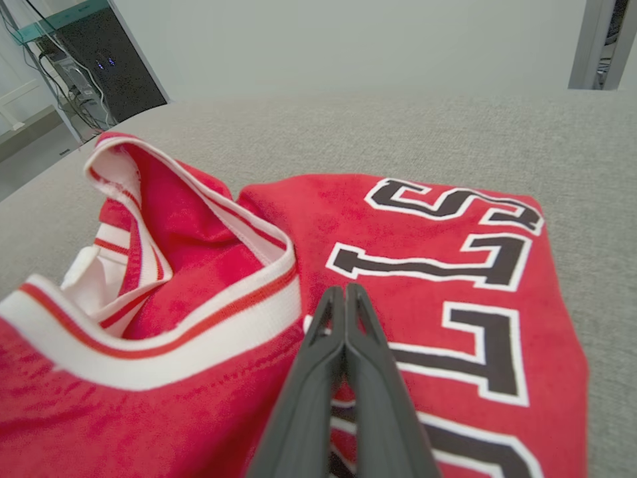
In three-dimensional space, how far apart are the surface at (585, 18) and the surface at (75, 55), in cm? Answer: roughly 148 centimeters
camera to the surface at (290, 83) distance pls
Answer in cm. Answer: roughly 70 centimeters
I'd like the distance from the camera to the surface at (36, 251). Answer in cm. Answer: roughly 29 centimeters
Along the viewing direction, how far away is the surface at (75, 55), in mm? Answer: roughly 1173 millimeters
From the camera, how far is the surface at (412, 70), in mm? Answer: roughly 554 millimeters
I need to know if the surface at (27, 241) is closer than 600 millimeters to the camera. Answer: yes
